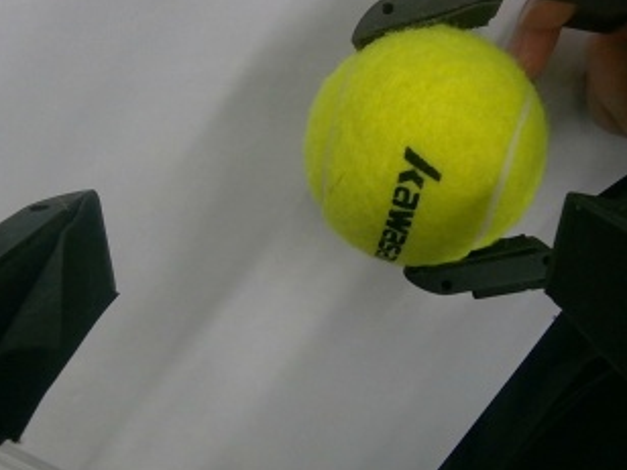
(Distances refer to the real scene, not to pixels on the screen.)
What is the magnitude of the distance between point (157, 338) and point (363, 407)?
3.94 inches

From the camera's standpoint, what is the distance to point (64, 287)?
0.232 ft

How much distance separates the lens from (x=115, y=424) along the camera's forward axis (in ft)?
0.624

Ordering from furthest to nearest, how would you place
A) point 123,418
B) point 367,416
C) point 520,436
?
point 520,436, point 367,416, point 123,418

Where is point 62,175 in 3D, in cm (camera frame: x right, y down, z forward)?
(-9.7, -2.3, 16.9)

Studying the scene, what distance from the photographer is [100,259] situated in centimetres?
8.2

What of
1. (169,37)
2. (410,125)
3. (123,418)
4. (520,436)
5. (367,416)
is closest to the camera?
(410,125)

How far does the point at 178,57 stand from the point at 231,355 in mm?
124

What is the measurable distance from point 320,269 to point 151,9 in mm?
122

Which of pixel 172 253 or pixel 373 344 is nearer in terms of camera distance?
pixel 172 253

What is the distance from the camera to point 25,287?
6.2 cm

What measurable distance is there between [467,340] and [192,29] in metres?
0.182

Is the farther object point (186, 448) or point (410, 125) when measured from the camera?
point (186, 448)

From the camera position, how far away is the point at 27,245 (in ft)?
0.205

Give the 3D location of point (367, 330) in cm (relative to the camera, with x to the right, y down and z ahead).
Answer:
(2.5, 4.4, 20.3)

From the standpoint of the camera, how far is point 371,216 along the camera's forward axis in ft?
0.366

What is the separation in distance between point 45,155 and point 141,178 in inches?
1.40

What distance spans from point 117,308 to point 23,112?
0.271 feet

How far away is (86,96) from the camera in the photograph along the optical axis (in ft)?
0.542

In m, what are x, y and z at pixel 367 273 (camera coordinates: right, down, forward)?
(0.024, 0.017, 0.198)

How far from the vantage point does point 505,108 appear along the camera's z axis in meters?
0.101

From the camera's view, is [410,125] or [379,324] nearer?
[410,125]

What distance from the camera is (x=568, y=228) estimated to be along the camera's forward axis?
0.287 ft
